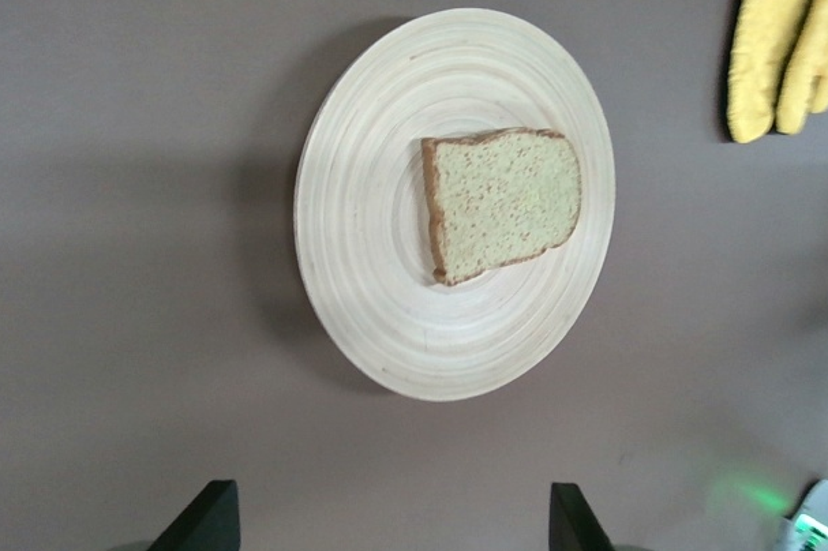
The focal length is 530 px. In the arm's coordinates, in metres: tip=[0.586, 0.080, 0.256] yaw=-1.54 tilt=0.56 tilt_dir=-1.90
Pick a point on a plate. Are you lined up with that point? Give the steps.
Plate: at (383, 296)
Going straight down, the gripper lands at: (231, 320)
Offset right in the image ~ 0.111 m
Offset up in the image ~ 0.007 m
Image right, in the arm's axes = (cos(yaw), sin(yaw)) = (cos(-1.54), sin(-1.54)) = (0.031, -1.000)
Image up, in the arm's axes = (-sin(yaw), cos(yaw)) = (1.000, 0.031)
Move = offset right * image right + offset up * image up = 0.111 * (0.031, -1.000) + 0.007 * (1.000, 0.031) = (0.010, -0.111) m
Target = tip + move = (0.586, 0.080) + (0.010, -0.111) = (0.596, -0.031) m
Distance to move = sqrt(0.010**2 + (-0.111)**2) = 0.111 m
Lined up (within 0.02 m)? 0.111 >= 0.02, so no
